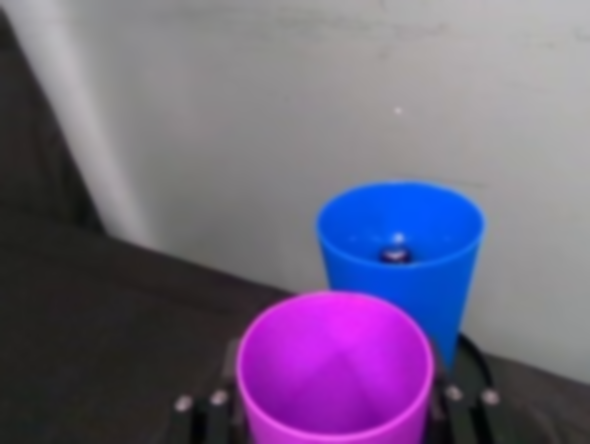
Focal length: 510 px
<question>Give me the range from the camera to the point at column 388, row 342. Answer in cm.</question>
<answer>14.1</answer>
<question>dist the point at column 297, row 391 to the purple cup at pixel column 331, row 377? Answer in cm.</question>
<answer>1.1</answer>
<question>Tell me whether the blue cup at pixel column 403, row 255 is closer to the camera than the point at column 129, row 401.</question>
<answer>Yes</answer>
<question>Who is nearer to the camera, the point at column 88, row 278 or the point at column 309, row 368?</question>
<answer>point at column 309, row 368</answer>
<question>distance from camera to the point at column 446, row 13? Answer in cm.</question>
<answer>51.9</answer>
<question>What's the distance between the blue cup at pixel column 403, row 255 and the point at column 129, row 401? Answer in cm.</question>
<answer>24.1</answer>
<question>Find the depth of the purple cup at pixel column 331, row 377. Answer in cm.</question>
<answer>15.1</answer>
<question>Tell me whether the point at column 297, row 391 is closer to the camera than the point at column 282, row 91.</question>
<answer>Yes</answer>
